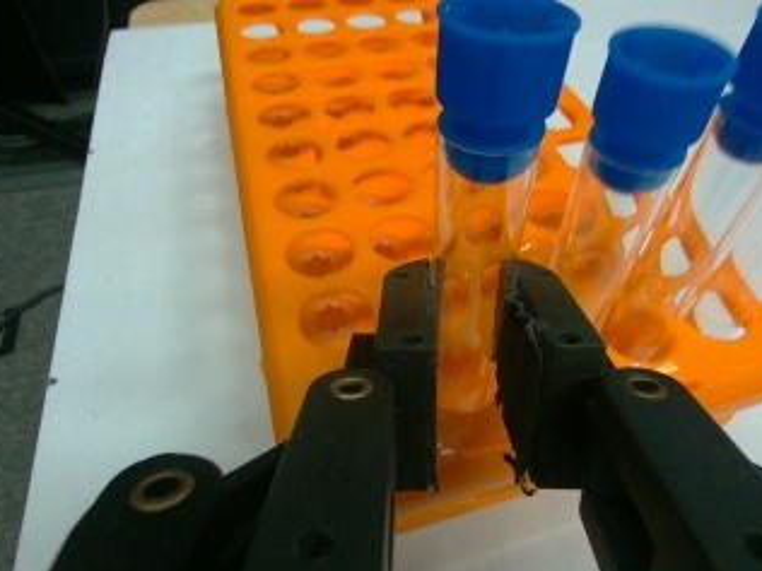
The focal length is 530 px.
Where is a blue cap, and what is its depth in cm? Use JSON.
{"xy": [505, 37], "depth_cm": 5.5}
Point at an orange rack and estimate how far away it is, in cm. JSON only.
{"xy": [326, 59], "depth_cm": 20.8}
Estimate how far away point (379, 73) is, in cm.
20.5
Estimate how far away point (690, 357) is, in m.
0.12
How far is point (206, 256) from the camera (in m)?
0.20
